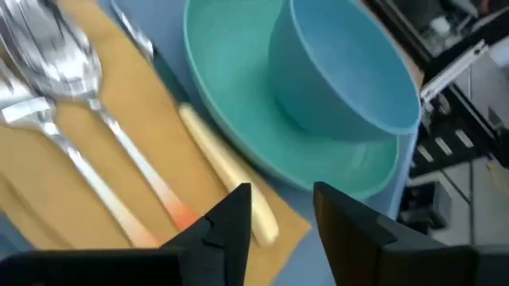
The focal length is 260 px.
Would the spoon seen at <75, 72> have a bigger row number than the fork seen at <52, 133> in an image array where row 0 is the top? no
Between the claim that the fork seen at <52, 133> is further left than the cream-handled knife seen at <223, 168> and the claim that the cream-handled knife seen at <223, 168> is further left than the fork seen at <52, 133>, which is mistaken, the second claim or the first claim? the second claim
Does a band rising from the image's bottom edge touch the fork seen at <52, 133> before it touches the spoon seen at <75, 72>? yes
Which direction, right or left, would a camera pan that heads toward the fork seen at <52, 133>? left
